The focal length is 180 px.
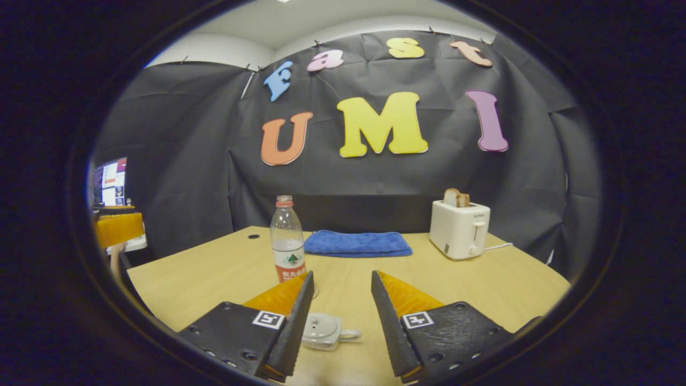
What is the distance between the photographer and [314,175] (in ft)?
2.403

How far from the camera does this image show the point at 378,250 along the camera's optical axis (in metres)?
0.497

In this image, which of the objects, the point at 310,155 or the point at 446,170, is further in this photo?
the point at 310,155

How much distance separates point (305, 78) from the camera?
748 mm

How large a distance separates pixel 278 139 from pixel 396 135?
0.574m

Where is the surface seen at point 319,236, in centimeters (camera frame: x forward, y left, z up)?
(64.8, 10.0, -17.5)

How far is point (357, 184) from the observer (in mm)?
679

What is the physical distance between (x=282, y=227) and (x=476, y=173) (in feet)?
2.150

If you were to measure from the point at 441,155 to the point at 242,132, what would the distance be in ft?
3.463

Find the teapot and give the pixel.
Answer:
(321, 331)

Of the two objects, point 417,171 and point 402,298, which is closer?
point 402,298

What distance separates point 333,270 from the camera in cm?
41.5

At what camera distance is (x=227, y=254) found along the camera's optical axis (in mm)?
464

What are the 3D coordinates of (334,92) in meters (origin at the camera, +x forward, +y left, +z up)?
(0.687, 0.049, 0.564)

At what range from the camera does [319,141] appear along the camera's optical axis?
727mm

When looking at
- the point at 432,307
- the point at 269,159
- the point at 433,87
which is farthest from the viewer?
the point at 269,159

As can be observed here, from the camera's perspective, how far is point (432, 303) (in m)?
0.078

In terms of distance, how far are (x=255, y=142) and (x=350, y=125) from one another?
0.546 metres
